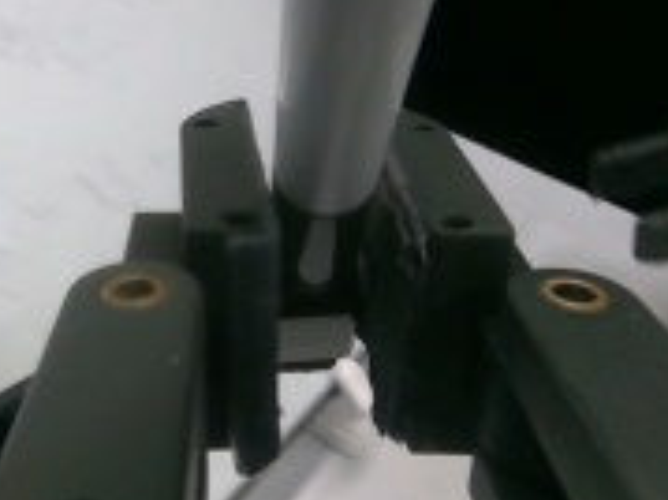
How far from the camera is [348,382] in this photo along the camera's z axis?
0.298m

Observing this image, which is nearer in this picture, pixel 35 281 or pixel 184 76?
pixel 35 281

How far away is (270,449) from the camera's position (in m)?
0.095

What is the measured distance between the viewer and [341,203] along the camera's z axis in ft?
0.314

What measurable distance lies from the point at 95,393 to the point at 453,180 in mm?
50

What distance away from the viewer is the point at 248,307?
0.087m

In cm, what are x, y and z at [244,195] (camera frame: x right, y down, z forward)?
(-1.0, -0.6, 9.2)

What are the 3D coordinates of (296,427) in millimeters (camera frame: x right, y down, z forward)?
(-13, 61, 280)

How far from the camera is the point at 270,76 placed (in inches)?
12.97

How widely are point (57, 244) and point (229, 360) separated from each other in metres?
0.154

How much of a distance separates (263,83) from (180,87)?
0.152ft

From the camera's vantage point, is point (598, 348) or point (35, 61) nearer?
point (598, 348)

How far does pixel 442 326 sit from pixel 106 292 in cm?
3.6

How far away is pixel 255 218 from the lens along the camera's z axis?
0.291 feet

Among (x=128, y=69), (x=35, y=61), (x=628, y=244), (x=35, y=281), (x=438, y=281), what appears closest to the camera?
(x=438, y=281)

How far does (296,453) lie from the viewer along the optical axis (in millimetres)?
311

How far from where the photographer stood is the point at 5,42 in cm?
23.4

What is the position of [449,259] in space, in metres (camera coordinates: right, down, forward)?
(0.012, 0.001, 0.085)

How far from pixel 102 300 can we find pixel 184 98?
22.1cm

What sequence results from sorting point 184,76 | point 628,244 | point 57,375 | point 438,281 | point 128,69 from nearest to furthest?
point 57,375, point 438,281, point 128,69, point 184,76, point 628,244

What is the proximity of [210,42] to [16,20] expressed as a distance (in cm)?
8.4

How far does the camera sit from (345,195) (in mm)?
94
